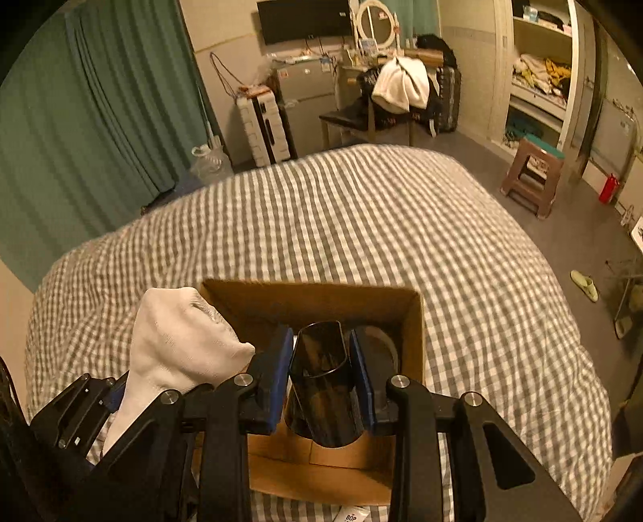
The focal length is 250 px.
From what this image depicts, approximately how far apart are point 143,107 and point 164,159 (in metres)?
0.524

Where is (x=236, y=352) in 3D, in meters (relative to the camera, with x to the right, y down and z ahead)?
(-0.046, 0.048, 0.128)

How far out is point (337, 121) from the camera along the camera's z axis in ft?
4.164

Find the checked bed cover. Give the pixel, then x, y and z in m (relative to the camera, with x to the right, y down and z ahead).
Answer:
(362, 224), at (0.073, -0.068, 0.395)

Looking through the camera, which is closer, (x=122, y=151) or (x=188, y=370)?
(x=188, y=370)

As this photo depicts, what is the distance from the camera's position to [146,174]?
1.652 m

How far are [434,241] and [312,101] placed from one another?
63.57 inches

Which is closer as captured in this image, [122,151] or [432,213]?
[432,213]

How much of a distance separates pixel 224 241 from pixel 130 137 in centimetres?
195.9

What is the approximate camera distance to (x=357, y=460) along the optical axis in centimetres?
20.8

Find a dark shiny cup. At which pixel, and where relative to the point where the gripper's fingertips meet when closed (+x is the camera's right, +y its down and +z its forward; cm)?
(321,385), offset (0.0, 1.3, -3.6)

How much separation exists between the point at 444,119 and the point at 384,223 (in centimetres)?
216.0

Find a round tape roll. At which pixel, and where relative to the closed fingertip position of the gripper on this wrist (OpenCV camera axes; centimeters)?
[390, 343], offset (7.8, 4.7, 12.2)

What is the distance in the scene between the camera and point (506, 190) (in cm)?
128.4

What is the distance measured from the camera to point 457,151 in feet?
5.456

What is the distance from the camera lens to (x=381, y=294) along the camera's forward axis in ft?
0.700

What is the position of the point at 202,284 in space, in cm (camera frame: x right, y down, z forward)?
(-12.0, 1.9, 23.6)

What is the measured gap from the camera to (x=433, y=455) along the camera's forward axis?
0.044 m

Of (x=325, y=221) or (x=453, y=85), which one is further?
(x=453, y=85)

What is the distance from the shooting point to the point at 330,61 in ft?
4.300
